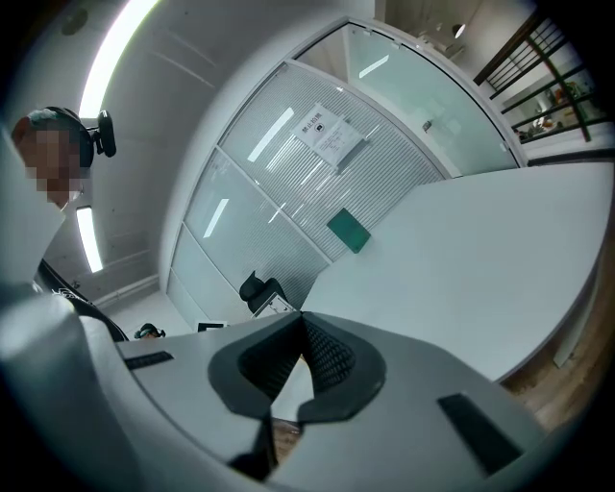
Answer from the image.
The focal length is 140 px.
Is point column 253, row 135 out past 800 mm from the camera? Reply YES or NO.
Answer:
YES.
800 mm — is point column 278, row 139 closer than that to the camera? Reply YES or NO.
Answer:
NO.
Hey, which is nearer the camera, point column 366, row 298 or point column 431, row 314?
Answer:
Point column 431, row 314.
Estimate the camera's range to point column 293, row 203. Answer in millimeters.
Answer:
1153 mm.
point column 421, row 252 further than 700 mm from cam
Reply YES or NO.
Answer:
NO.
